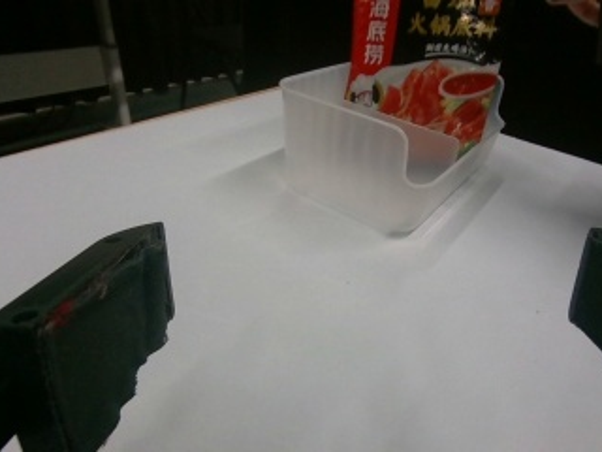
* **farther of the packet @ (424,64) and the bin @ (358,161):** The packet
* **farther of pixel (164,32) and pixel (433,57):** Pixel (164,32)
* **farther of pixel (508,204) and pixel (298,351):** Pixel (508,204)
* **farther of pixel (412,330) and pixel (0,64):** Pixel (0,64)
* **Euclidean the bin @ (358,161)–pixel (298,351):** 5.8 in
* **viewer distance to pixel (145,136):** 17.7 in
